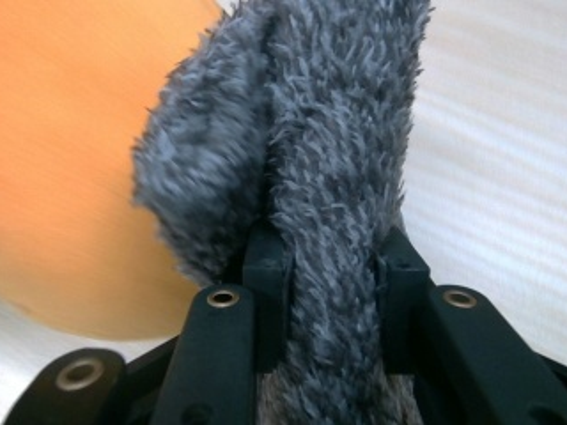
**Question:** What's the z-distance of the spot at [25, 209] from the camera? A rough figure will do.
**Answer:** 5 inches

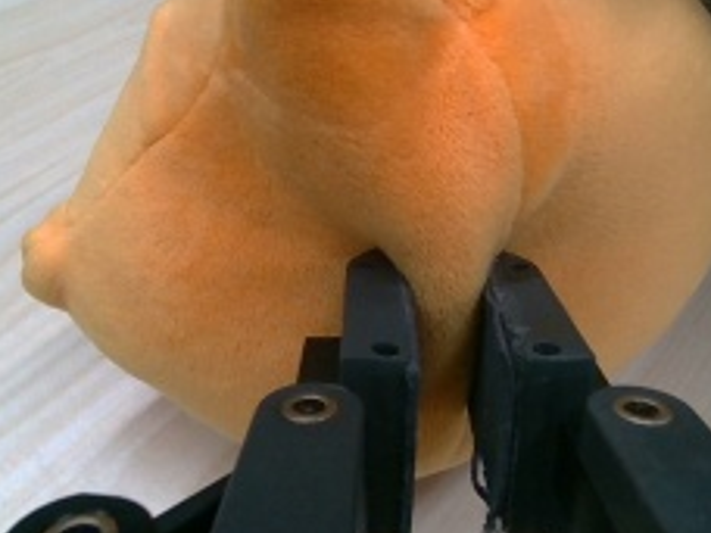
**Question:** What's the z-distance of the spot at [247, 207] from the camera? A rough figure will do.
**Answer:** 4 inches

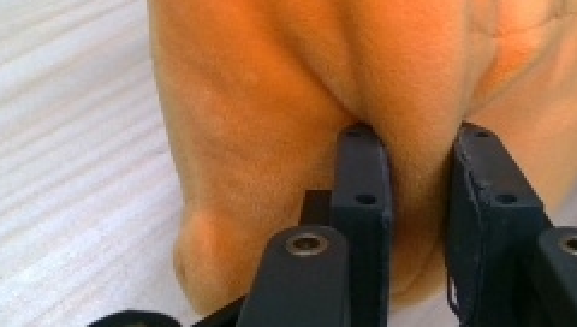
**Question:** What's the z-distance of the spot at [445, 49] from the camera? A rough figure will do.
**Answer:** 3 inches

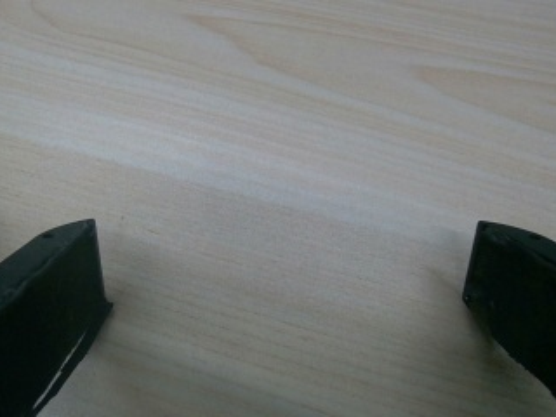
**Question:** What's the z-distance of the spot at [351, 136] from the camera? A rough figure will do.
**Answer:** 5 inches

